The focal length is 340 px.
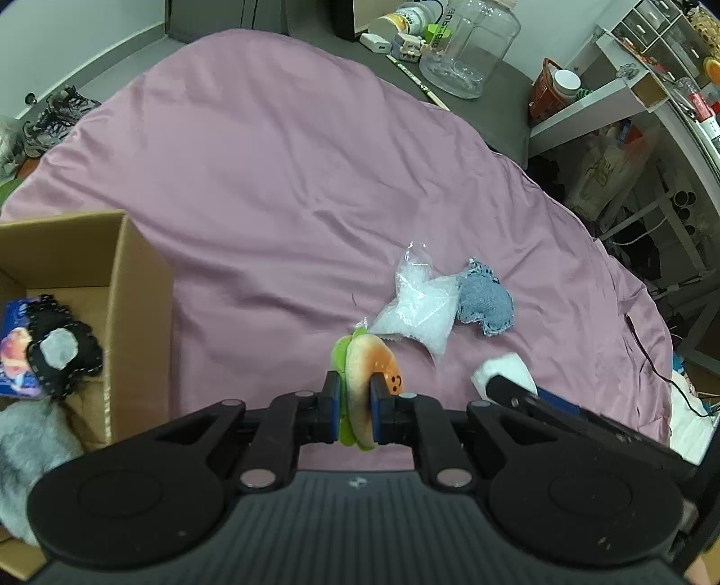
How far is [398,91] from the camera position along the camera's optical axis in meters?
0.343

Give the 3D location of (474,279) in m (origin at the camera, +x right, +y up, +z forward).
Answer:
(0.096, 0.017, 0.261)

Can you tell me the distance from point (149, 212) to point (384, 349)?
0.682ft

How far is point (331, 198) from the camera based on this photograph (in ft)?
0.878

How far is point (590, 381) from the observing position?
27.7 cm

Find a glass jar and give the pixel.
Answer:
[471,46]

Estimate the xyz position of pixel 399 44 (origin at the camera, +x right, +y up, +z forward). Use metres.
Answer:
(0.071, 0.424, 0.434)

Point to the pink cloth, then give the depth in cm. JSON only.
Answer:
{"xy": [269, 179], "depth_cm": 25.9}

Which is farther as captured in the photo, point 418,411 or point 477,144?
point 477,144

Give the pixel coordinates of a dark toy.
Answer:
(59, 347)

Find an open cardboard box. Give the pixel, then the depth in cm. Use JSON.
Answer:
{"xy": [125, 289], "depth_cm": 12.8}

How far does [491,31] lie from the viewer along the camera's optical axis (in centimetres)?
33.8

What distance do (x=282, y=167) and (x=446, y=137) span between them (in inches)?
7.42

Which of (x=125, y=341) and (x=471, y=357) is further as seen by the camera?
(x=471, y=357)

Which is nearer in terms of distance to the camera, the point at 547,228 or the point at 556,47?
the point at 547,228

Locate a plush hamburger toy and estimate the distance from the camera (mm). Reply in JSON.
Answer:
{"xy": [366, 360], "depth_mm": 147}

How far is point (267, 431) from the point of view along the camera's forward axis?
0.255 ft

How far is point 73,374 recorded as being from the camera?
0.492 ft

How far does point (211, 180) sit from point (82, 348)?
165 millimetres

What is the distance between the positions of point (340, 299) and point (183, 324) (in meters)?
0.113

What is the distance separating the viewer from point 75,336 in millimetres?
157

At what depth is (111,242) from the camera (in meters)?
0.144
